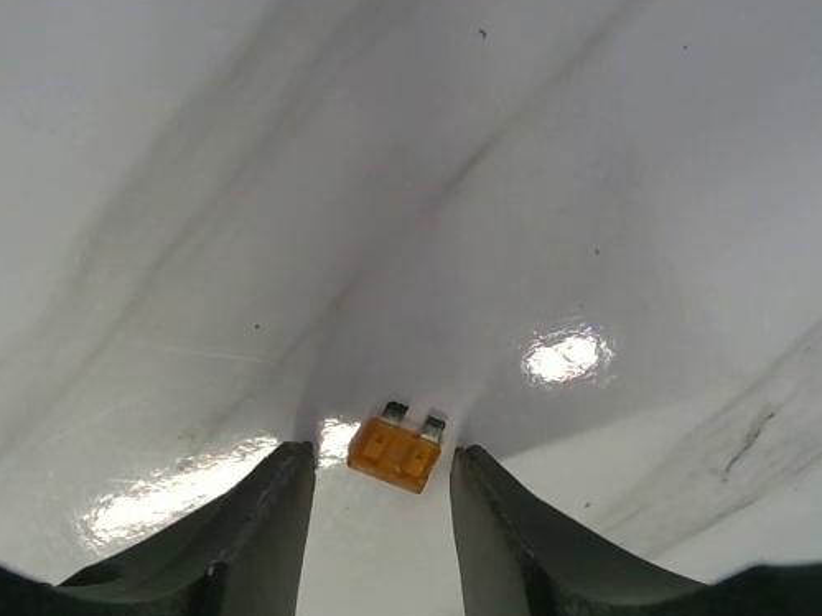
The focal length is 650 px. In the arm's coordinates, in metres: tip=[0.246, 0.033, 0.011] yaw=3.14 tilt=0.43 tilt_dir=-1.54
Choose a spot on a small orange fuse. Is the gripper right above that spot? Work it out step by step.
Small orange fuse: pixel (394, 453)
Where the gripper would land: (368, 458)
Gap right in the image ~ 0.006 m
Gap up in the image ~ 0.002 m
Image right, in the arm's axes = (cos(yaw), sin(yaw)) = (cos(3.14), sin(3.14)) = (-1.000, 0.002)
Image up, in the arm's axes = (-sin(yaw), cos(yaw)) = (-0.002, -1.000)
Move = gap right * image right + gap up * image up = 0.006 * (-1.000, 0.002) + 0.002 * (-0.002, -1.000) = (-0.006, -0.002) m
Goal = tip + move = (0.246, 0.033) + (-0.006, -0.002) = (0.240, 0.031) m
Length of the move = sqrt((-0.006)**2 + (-0.002)**2) = 0.006 m
Lined up (within 0.02 m)? 0.006 < 0.02, so yes
